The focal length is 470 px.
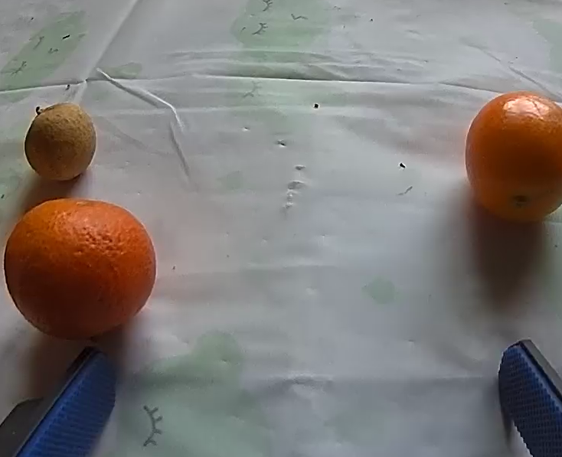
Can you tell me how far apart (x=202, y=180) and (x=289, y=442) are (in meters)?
0.086

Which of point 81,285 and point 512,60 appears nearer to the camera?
point 81,285

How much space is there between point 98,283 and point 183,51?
0.423 feet

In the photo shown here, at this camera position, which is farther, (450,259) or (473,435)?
(450,259)

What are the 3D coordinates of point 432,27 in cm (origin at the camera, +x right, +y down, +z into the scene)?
(6.9, -9.3, 19.6)

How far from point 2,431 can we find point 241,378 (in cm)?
5.9

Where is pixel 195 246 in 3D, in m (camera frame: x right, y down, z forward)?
(-0.025, 0.005, 0.137)

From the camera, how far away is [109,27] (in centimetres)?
21.3

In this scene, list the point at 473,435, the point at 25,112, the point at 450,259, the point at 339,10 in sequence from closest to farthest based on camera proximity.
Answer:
the point at 473,435 → the point at 450,259 → the point at 25,112 → the point at 339,10

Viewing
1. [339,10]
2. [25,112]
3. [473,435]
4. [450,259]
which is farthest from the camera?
[339,10]

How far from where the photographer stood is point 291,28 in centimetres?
19.9

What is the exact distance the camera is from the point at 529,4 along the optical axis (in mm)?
211

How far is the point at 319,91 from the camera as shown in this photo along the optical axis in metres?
0.173

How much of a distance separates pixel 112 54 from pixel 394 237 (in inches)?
6.01

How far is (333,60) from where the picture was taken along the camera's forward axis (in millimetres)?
183

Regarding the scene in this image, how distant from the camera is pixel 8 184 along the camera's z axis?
0.158 metres

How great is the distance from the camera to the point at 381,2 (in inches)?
8.29

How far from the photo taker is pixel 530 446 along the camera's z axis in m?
0.087

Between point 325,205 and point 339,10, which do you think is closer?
point 325,205

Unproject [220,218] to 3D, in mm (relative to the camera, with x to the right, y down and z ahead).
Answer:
(-18, -3, 142)

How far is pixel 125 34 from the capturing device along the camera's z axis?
0.208 m

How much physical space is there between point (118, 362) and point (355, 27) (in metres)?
0.168

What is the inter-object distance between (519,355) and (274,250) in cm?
7.2
